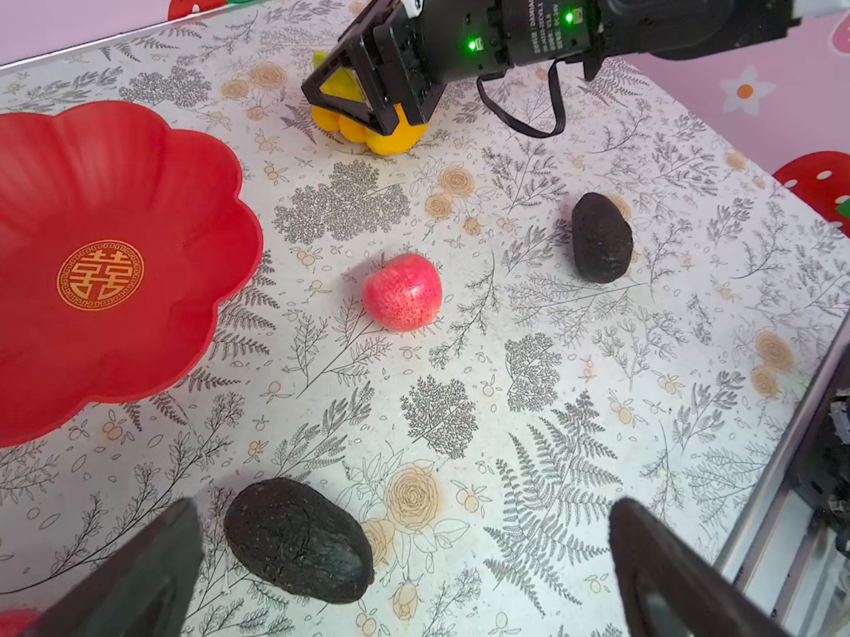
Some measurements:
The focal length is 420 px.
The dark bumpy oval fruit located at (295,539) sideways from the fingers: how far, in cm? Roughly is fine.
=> left by 6 centimetres
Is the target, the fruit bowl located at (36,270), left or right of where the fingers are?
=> left
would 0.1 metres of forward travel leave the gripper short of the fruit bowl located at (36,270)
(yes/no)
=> yes
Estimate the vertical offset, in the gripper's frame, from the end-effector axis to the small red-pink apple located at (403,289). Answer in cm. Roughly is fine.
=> down by 6 centimetres
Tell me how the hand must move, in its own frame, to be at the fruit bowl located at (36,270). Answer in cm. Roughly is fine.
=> left by 29 centimetres, down by 5 centimetres and forward by 24 centimetres
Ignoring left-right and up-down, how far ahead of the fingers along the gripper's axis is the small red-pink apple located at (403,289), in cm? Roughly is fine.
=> 22 centimetres
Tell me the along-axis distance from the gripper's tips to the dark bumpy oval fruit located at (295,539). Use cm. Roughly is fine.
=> 9 centimetres
